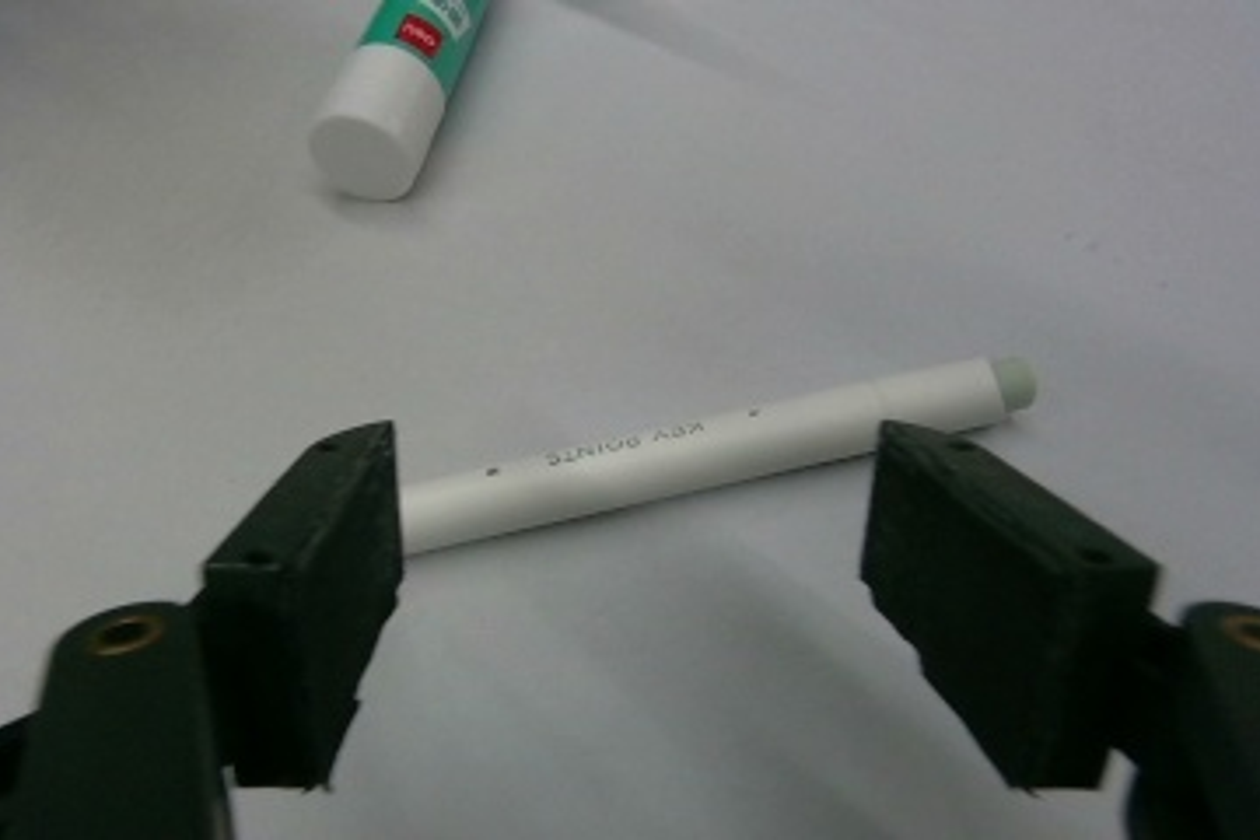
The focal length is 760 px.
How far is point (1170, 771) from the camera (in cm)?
6.1
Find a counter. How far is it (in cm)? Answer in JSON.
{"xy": [89, 264], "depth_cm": 18.4}
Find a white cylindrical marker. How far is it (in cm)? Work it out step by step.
Location: (719, 449)
Edge pixels: (710, 422), (723, 484)
Apparent size = √((723 - 710)² + (484 - 422)²) = 63 px
Physical size ≈ 1.1 cm
Distance = focal length · physical size / apparent size = 760 · 1.1 / 63 = 13.3 cm
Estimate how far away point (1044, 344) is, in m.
0.152
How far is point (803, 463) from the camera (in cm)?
14.0
